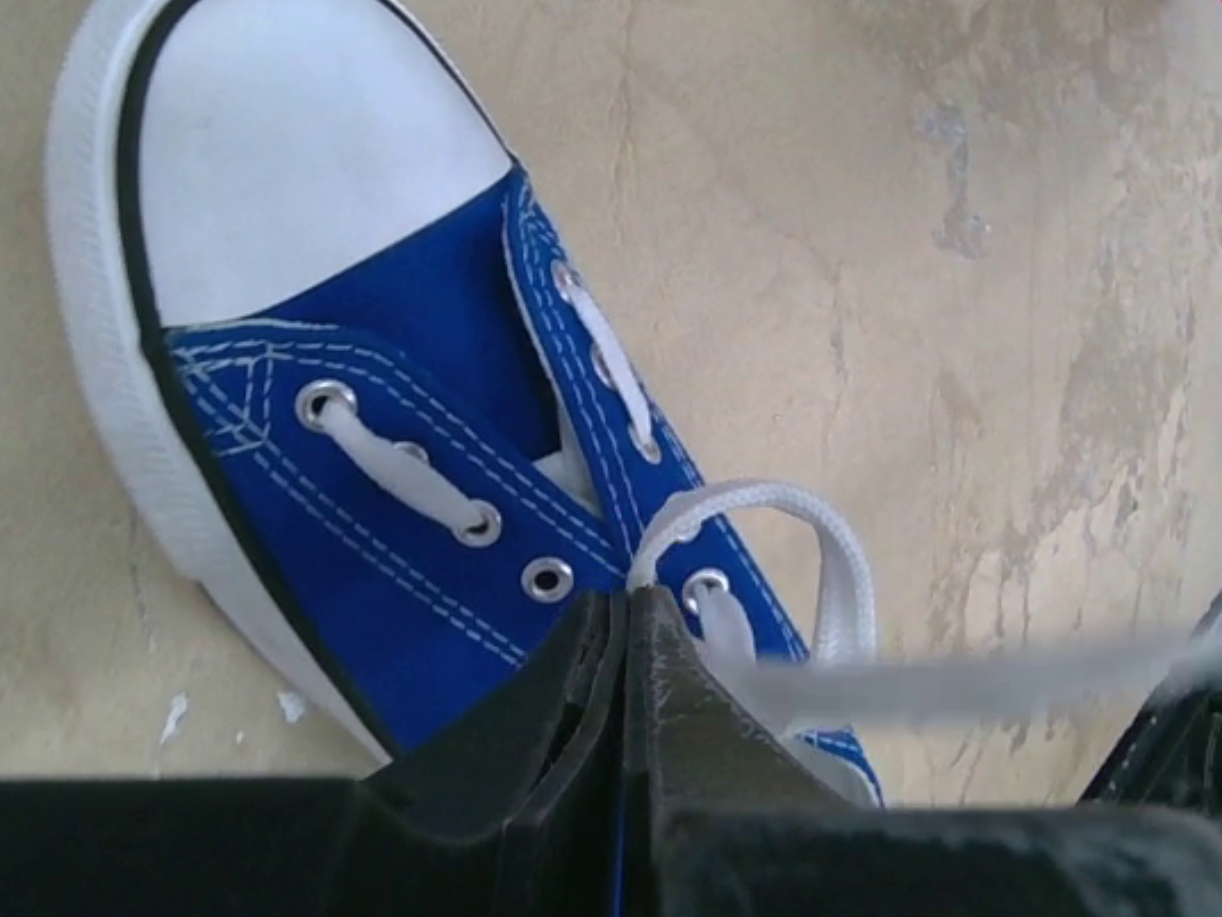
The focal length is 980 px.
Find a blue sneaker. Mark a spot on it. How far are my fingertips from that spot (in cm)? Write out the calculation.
Where the fingertips would meet: at (628, 609), depth ~ 14.8 cm
Blue sneaker: at (399, 456), depth ~ 16.5 cm
Ahead = object depth - fingertip depth = 16.5 - 14.8 = 1.7 cm
Right of the fingertips ~ -4.0 cm
Down from the fingertips ~ -2.3 cm
Total distance = sqrt(ahead**2 + right**2 + down**2) = sqrt(1.7**2 + (-4.0)**2 + (-2.3)**2) = 4.9 cm
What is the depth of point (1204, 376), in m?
0.500
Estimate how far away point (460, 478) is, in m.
0.172
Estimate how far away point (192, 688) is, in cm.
18.2
